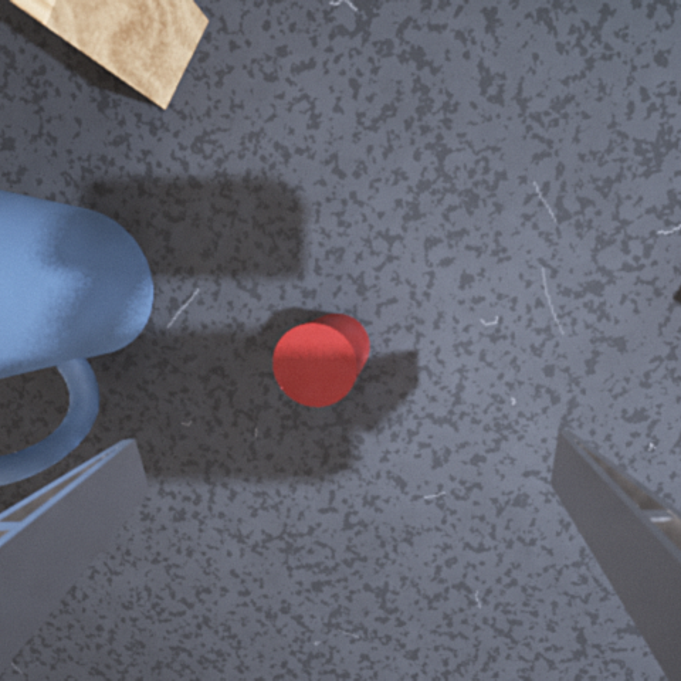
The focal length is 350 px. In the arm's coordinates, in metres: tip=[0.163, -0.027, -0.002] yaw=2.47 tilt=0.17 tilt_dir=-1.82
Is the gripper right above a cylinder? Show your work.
Cylinder: pixel (321, 359)
Where the gripper would land: (378, 373)
Error right in the image ≈ -0.017 m
Error up in the image ≈ 0.016 m
Image right, in the arm's axes = (cos(yaw), sin(yaw)) = (cos(2.47), sin(2.47)) = (-0.783, 0.622)
Image up, in the arm's axes = (-sin(yaw), cos(yaw)) = (-0.622, -0.783)
Move = error right · image right + error up · image up = -0.017 · (-0.783, 0.622) + 0.016 · (-0.622, -0.783) = (0.003, -0.023) m
New position = tip + move = (0.163, -0.027) + (0.003, -0.023) = (0.166, -0.050) m
Length of the move = √(0.003² + (-0.023)²) = 0.023 m
Lined up (within 0.02 m)? 0.023 ≥ 0.02, so no
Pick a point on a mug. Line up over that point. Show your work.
Mug: pixel (26, 309)
Where the gripper would land: (378, 373)
Error right in the image ≈ -0.108 m
Error up in the image ≈ 0.038 m
Image right, in the arm's axes = (cos(yaw), sin(yaw)) = (cos(2.47), sin(2.47)) = (-0.783, 0.622)
Image up, in the arm's axes = (-sin(yaw), cos(yaw)) = (-0.622, -0.783)
Move = error right · image right + error up · image up = -0.108 · (-0.783, 0.622) + 0.038 · (-0.622, -0.783) = (0.061, -0.097) m
New position = tip + move = (0.163, -0.027) + (0.061, -0.097) = (0.224, -0.124) m
Length of the move = √(0.061² + (-0.097)²) = 0.115 m
Lined up before moving (within 0.02 m)? 0.115 ≥ 0.02, so no
